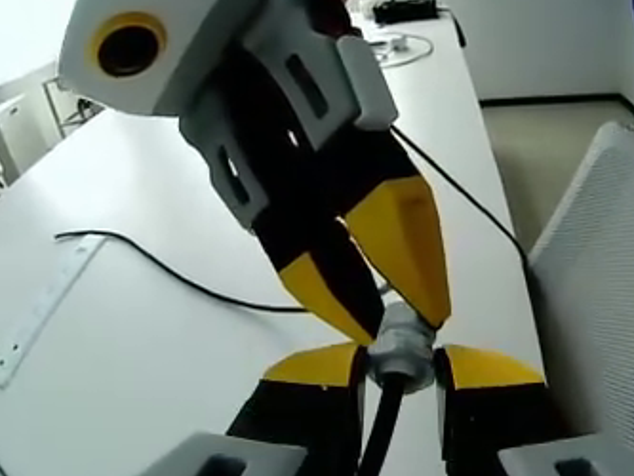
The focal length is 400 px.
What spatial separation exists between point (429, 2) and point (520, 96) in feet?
3.86

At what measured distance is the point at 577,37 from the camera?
1.78m

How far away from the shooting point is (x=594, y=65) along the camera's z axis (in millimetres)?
1857

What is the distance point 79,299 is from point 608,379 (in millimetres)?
588

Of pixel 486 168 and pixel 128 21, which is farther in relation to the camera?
pixel 486 168

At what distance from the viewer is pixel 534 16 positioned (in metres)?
1.79

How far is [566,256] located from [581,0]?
2254 mm

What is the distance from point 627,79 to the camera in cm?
177.4

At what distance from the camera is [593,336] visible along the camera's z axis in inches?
10.39

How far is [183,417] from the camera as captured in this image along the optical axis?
32.4cm

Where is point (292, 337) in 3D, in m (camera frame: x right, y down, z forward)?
(-0.025, 0.094, 0.371)

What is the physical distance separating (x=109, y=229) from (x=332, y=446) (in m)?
0.63

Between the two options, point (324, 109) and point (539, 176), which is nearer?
point (324, 109)

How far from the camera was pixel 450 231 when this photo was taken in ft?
1.41

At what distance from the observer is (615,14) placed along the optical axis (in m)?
1.58

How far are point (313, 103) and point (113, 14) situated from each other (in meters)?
0.08

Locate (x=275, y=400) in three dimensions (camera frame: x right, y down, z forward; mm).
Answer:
(-11, 37, 85)

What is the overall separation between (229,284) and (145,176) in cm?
39.4

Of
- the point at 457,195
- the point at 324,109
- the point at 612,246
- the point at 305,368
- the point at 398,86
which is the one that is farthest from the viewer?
the point at 398,86

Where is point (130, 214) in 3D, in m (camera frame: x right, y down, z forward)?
(-0.312, -0.027, 0.620)

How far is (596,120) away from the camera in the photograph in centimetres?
189.8

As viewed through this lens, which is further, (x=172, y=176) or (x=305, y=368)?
(x=172, y=176)

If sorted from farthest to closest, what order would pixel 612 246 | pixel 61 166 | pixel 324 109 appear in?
pixel 61 166 → pixel 612 246 → pixel 324 109
